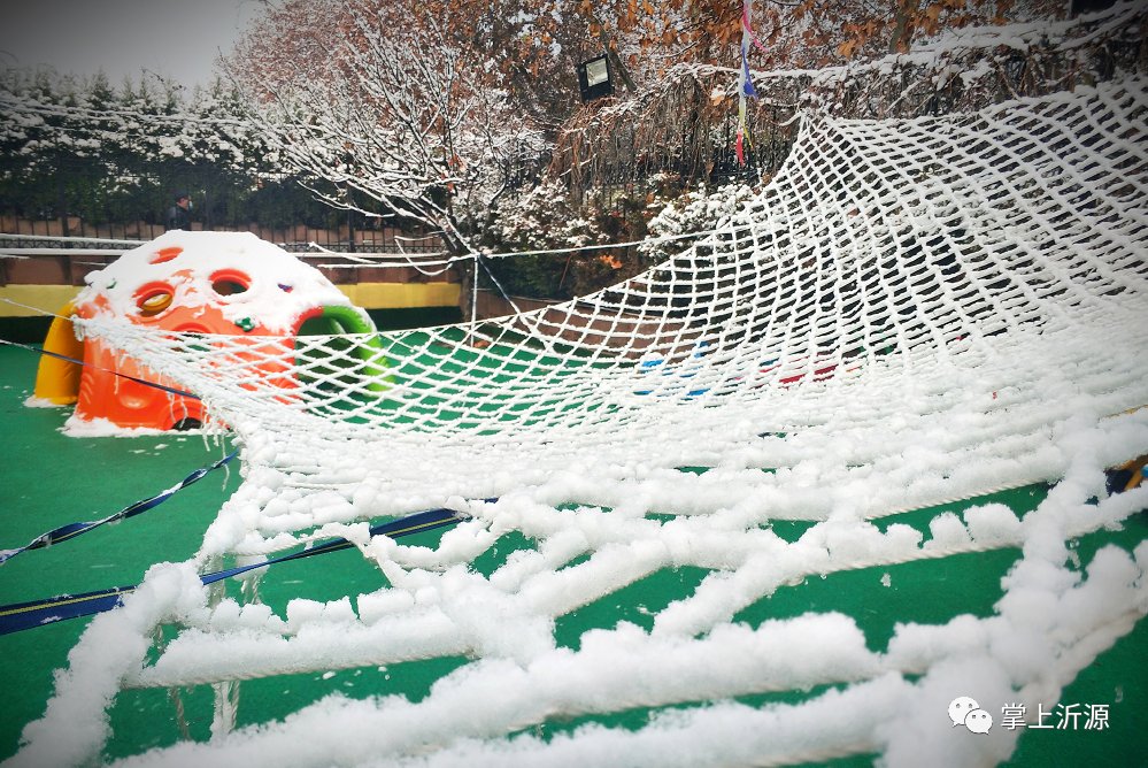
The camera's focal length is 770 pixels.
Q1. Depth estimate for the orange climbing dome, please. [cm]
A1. 439 centimetres

